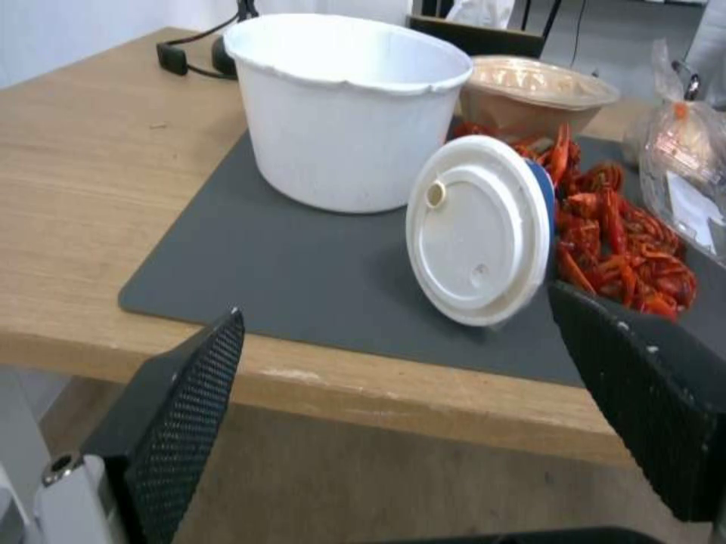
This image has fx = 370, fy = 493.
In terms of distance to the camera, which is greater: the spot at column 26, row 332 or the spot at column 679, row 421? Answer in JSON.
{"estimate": "spot at column 26, row 332"}

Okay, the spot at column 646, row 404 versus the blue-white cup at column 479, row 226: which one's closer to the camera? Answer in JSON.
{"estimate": "spot at column 646, row 404"}

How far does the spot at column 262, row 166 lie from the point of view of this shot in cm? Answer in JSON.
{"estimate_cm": 33}

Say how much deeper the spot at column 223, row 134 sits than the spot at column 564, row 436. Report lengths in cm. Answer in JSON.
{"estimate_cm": 22}

